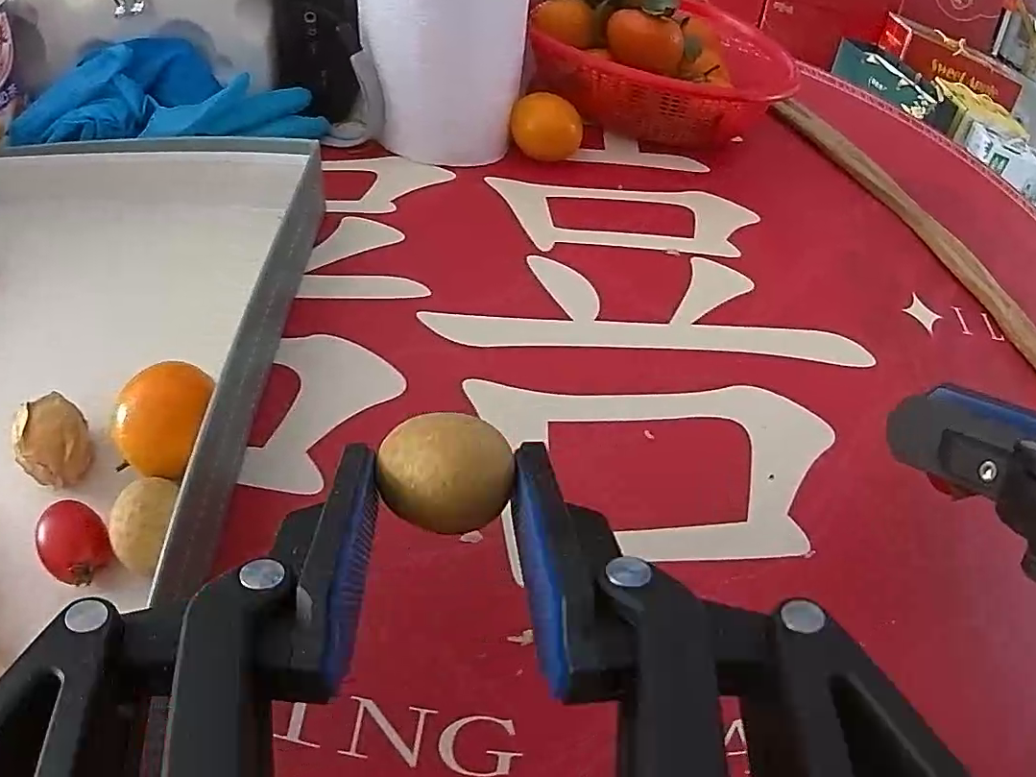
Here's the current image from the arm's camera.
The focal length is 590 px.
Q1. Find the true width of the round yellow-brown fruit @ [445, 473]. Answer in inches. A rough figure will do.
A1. 1 inch or so.

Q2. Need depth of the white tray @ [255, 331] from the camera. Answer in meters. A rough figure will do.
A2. 0.17 meters or so.

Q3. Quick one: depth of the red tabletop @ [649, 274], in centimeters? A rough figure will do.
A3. 23 centimeters, roughly.

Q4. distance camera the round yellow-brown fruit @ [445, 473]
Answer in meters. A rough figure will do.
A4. Close to 0.10 meters.

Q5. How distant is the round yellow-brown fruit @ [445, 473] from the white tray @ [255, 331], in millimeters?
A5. About 90 millimeters apart.

